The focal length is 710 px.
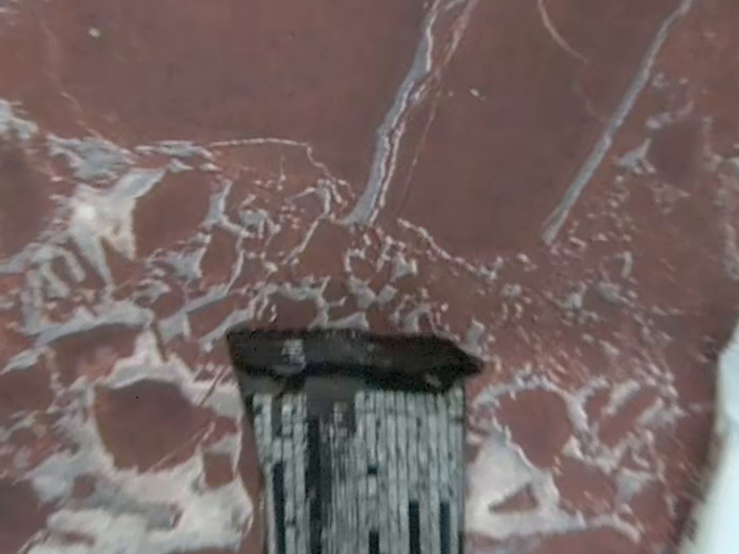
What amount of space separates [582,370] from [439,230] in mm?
43

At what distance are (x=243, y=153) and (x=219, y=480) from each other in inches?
2.74

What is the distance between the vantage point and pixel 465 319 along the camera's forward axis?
0.519 feet

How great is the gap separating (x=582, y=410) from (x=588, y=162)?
0.051m

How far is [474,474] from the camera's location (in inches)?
6.25

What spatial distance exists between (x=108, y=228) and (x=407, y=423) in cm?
7.9

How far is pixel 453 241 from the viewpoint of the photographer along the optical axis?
15.8 cm

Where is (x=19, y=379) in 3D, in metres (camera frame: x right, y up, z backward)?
(-0.081, -0.022, -0.160)

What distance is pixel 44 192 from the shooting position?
0.524 feet

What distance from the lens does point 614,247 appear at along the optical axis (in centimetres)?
15.7

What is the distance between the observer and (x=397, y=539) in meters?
0.144

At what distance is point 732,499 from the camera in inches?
5.67

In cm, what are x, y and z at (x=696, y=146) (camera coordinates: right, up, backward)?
(7.0, 2.6, -15.7)

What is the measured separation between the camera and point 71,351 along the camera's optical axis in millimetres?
160

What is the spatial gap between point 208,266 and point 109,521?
60mm

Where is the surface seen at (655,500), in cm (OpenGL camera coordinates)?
(6.3, -4.7, -15.8)

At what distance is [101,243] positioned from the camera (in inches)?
6.28

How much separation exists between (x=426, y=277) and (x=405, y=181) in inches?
0.80
